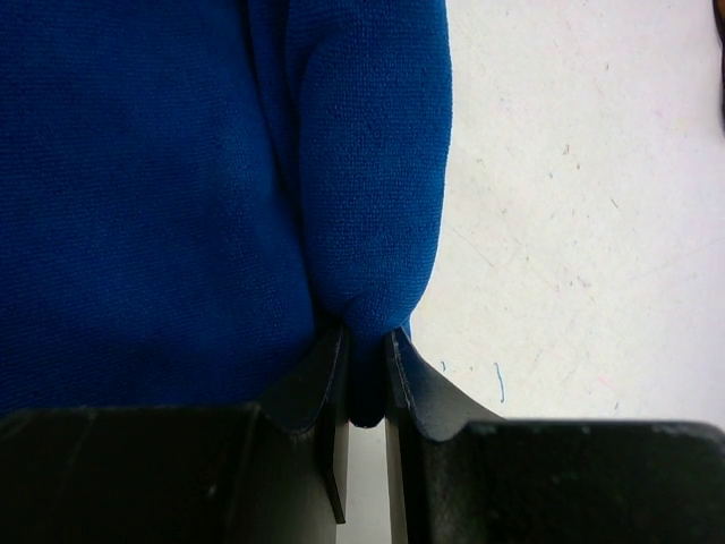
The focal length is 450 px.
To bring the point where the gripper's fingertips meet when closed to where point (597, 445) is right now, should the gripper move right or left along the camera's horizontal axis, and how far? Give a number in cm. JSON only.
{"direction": "right", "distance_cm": 1.8}

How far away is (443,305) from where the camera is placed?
0.675 feet

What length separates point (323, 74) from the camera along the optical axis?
0.125 meters

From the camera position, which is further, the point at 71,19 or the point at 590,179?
the point at 590,179

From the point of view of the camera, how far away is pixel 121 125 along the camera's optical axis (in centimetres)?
12.3

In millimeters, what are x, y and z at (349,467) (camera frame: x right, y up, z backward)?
(-9, -78, -185)

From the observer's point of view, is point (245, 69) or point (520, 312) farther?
point (520, 312)

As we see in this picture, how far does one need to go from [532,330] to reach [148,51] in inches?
8.54

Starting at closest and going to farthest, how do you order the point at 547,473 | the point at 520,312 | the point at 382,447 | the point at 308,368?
the point at 547,473, the point at 308,368, the point at 382,447, the point at 520,312

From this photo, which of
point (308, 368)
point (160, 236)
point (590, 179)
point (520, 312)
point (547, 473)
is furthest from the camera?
point (590, 179)

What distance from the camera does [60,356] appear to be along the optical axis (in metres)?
0.122

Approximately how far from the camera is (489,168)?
21.5 cm

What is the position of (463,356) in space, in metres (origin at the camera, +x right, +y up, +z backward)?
(0.045, -0.038, -0.217)

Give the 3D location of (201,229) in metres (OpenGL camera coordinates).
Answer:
(-0.052, 0.015, -0.136)

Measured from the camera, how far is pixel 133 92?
0.406 ft

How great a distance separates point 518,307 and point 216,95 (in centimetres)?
17.7

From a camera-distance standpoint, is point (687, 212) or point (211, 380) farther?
point (687, 212)

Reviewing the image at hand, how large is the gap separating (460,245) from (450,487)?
169mm

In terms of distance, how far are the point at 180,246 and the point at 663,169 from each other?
1.098 ft

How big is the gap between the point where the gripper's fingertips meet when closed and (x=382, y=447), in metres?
0.070

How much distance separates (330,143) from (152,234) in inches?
2.31

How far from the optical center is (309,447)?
5.3 cm

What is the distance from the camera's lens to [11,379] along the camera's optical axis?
0.117m

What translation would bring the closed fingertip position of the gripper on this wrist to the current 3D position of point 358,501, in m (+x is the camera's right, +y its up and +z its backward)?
(-0.004, -0.077, -0.039)

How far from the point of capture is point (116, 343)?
12.8 centimetres

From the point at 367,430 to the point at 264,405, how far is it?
0.382 feet

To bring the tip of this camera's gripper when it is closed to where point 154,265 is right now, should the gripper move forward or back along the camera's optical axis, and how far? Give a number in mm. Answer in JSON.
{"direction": "back", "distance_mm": 18}
